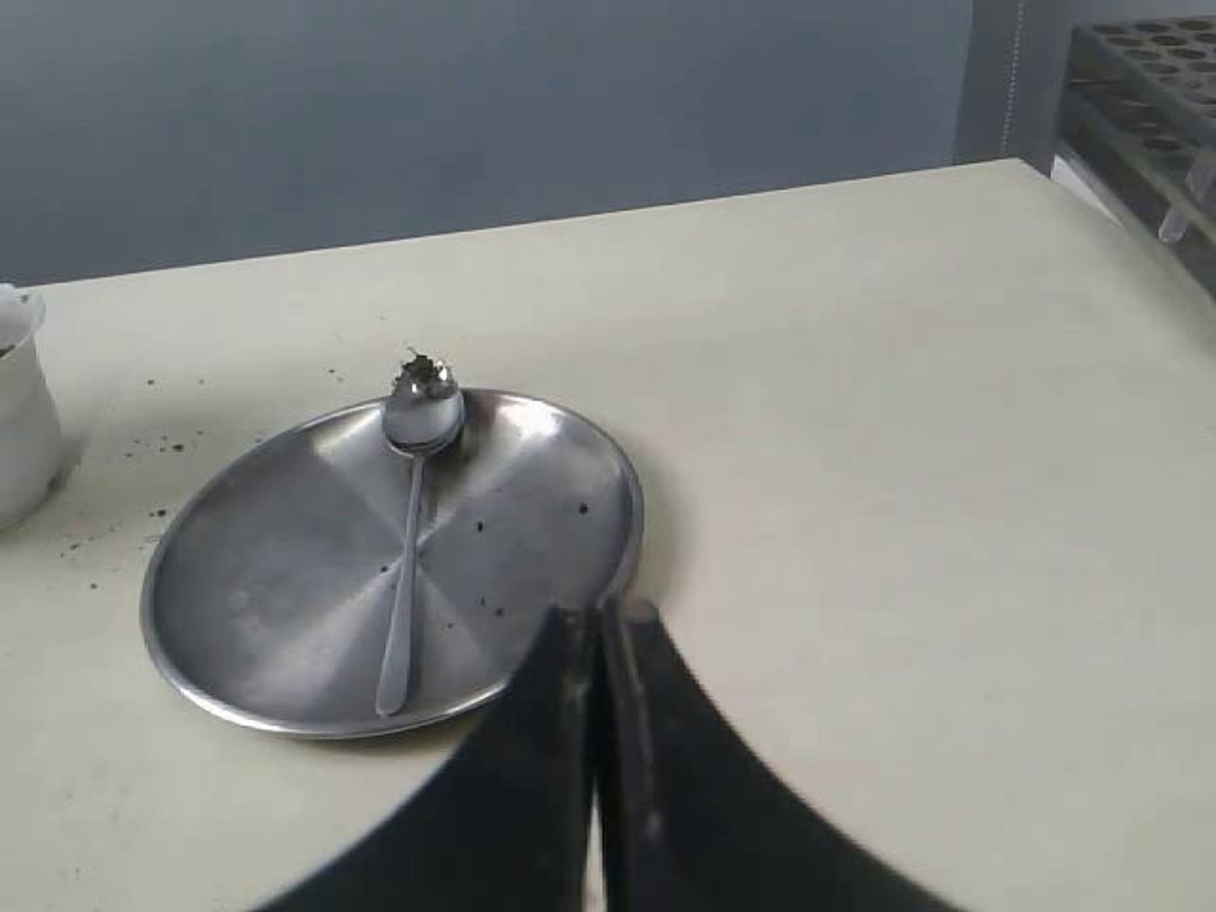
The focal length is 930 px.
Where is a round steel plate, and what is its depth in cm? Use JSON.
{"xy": [272, 574], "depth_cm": 39.9}
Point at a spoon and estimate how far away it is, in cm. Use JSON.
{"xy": [424, 409], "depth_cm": 44.3}
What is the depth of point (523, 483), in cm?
43.4
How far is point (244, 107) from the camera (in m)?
0.83
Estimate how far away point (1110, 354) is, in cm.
48.5
